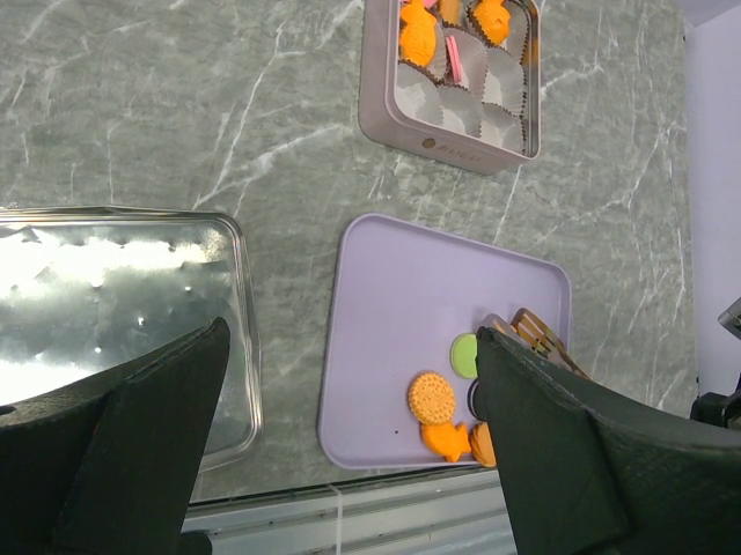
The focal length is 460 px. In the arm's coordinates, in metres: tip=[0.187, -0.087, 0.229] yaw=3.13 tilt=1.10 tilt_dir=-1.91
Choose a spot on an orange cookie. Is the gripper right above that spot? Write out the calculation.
Orange cookie: at (431, 392)
Spot straight below the gripper: (205, 332)
Error right in the image ≈ 0.198 m
Error up in the image ≈ -0.052 m
Image right, in the arm's axes = (cos(yaw), sin(yaw)) = (cos(3.13), sin(3.13)) = (-1.000, 0.012)
Image up, in the arm's axes = (-sin(yaw), cos(yaw)) = (-0.012, -1.000)
Move = error right × image right + error up × image up = 0.198 × (-1.000, 0.012) + (-0.052) × (-0.012, -1.000) = (-0.197, 0.054) m
Goal = tip + move = (0.187, -0.087) + (-0.197, 0.054) = (-0.010, -0.033) m
Distance to move = √((-0.197)² + 0.054²) = 0.204 m
Lined up (within 0.02 m)? 0.204 ≥ 0.02, so no
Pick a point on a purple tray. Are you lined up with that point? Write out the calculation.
Purple tray: at (415, 286)
Spot straight below the gripper: (205, 332)
Error right in the image ≈ 0.188 m
Error up in the image ≈ 0.046 m
Image right, in the arm's axes = (cos(yaw), sin(yaw)) = (cos(3.13), sin(3.13)) = (-1.000, 0.012)
Image up, in the arm's axes = (-sin(yaw), cos(yaw)) = (-0.012, -1.000)
Move = error right × image right + error up × image up = 0.188 × (-1.000, 0.012) + 0.046 × (-0.012, -1.000) = (-0.189, -0.044) m
Goal = tip + move = (0.187, -0.087) + (-0.189, -0.044) = (-0.002, -0.131) m
Distance to move = √((-0.189)² + (-0.044)²) = 0.194 m
Lined up (within 0.02 m)? 0.194 ≥ 0.02, so no
